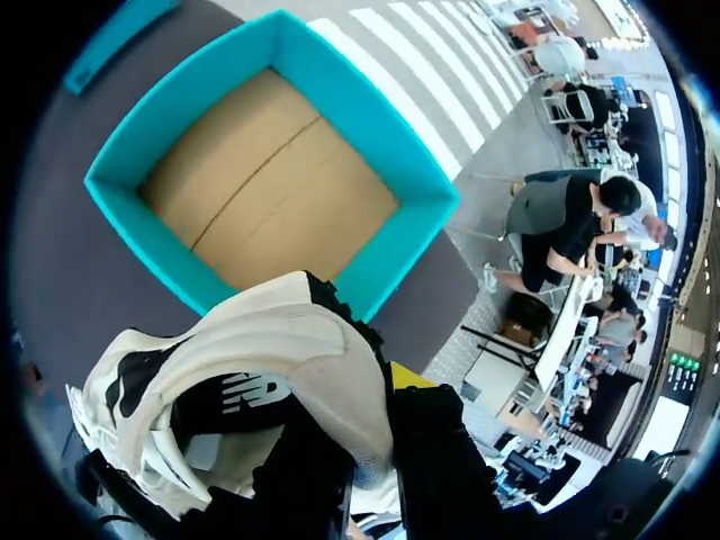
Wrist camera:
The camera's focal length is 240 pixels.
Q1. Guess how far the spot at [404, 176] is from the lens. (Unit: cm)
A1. Roughly 32.6 cm.

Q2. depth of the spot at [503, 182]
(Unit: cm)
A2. It's roughly 172.3 cm from the lens.

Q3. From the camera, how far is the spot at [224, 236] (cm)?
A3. Looks like 28.6 cm.

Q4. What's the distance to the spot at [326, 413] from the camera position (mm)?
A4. The depth is 65 mm.

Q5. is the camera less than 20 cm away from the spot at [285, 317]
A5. Yes

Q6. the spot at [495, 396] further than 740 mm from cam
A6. Yes

